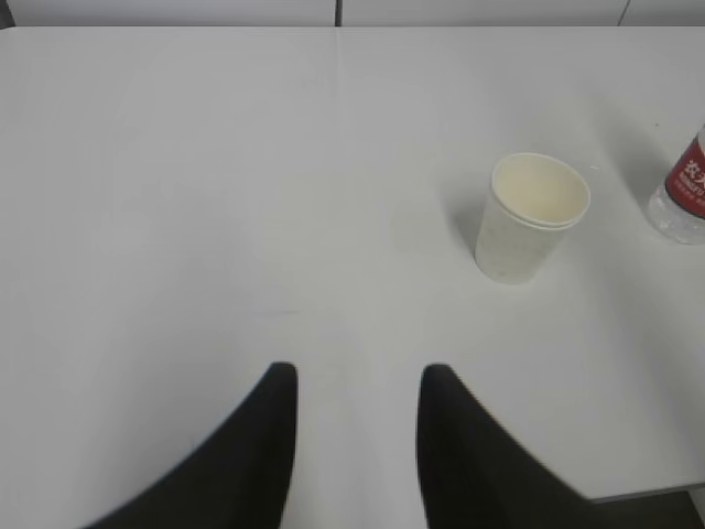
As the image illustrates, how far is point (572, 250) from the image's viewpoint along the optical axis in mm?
459

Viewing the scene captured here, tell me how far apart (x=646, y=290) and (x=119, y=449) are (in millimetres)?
400

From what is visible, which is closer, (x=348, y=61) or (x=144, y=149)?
(x=144, y=149)

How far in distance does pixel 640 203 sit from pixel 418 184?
0.667 ft

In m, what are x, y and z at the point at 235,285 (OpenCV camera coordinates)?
(-0.090, 0.030, 0.418)

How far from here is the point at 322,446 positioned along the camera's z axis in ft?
1.124

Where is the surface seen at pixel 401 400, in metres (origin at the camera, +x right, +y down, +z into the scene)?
(0.033, 0.104, 0.365)

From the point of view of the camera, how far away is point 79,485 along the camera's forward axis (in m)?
0.321

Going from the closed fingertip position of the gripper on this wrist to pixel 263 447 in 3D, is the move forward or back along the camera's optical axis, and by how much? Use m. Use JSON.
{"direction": "back", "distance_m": 0.036}

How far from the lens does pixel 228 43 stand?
2.097ft

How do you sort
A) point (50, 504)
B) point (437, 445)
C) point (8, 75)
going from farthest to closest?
point (8, 75) > point (50, 504) > point (437, 445)

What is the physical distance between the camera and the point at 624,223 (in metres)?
0.483

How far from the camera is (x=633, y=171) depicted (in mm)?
527

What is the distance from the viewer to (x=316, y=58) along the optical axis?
629 millimetres

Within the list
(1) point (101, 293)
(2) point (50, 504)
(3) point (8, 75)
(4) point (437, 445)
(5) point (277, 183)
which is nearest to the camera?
(4) point (437, 445)

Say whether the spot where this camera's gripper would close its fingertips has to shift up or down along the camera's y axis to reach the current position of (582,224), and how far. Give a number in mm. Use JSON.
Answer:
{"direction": "up", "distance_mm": 51}

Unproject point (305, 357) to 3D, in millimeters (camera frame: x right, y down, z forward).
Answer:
(-33, 78, 382)

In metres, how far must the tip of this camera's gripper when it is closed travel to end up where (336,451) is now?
0.242

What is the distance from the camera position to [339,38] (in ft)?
2.164

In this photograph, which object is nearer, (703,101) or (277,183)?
(277,183)

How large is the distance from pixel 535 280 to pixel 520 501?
0.387m

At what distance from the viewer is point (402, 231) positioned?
0.463 meters

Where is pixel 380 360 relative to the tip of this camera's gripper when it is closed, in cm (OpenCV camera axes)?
(1.8, 4.9, 26.3)

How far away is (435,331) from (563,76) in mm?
390

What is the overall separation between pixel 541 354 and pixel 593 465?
7.9 cm

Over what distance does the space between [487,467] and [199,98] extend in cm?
55.2

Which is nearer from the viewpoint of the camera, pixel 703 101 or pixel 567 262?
pixel 567 262
